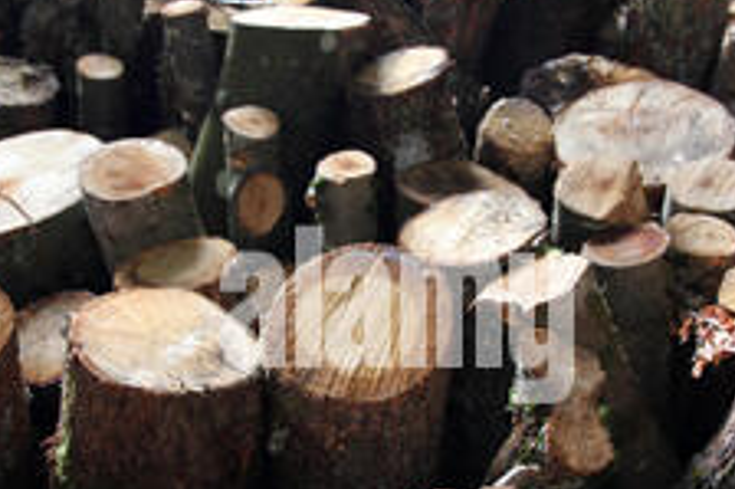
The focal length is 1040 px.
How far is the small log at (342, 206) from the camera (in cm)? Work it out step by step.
Opposite edges: (342, 150), (342, 248)
Actual size ≈ 26.5 cm
Size in pixels = 248 − 150 = 98 px
Distance from the camera = focal length × actual size / size in pixels = 1040 × 26.5 / 98 = 281.2 cm
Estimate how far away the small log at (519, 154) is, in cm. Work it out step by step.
Opposite edges: (529, 99), (529, 194)
Actual size ≈ 28.2 cm
Size in pixels = 194 − 99 = 95 px
Distance from the camera = focal length × actual size / size in pixels = 1040 × 28.2 / 95 = 308.7 cm
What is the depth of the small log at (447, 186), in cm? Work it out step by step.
Opposite edges: (397, 225), (519, 188)
Actual size ≈ 36.5 cm
Size in pixels = √((519 − 397)² + (225 − 188)²) = 127 px
Distance from the camera = focal length × actual size / size in pixels = 1040 × 36.5 / 127 = 298.9 cm
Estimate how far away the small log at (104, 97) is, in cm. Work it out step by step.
Opposite edges: (99, 53), (103, 141)
Actual size ≈ 28.8 cm
Size in pixels = √((103 − 99)² + (141 − 53)²) = 88 px
Distance from the camera = focal length × actual size / size in pixels = 1040 × 28.8 / 88 = 340.4 cm
